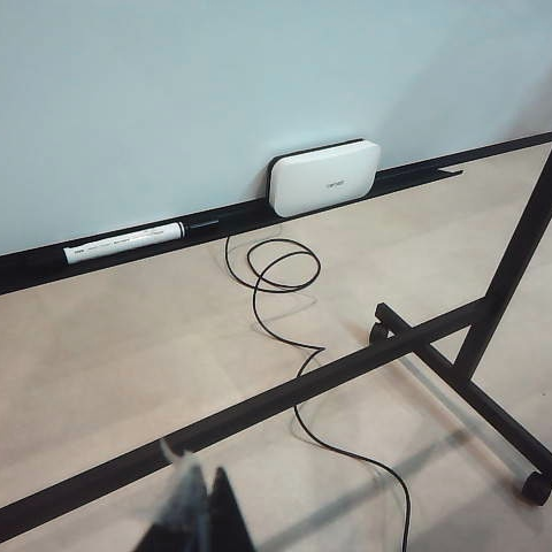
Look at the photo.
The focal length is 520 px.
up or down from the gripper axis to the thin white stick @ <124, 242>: Down
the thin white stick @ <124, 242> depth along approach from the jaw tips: 36 cm
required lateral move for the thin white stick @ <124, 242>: Left
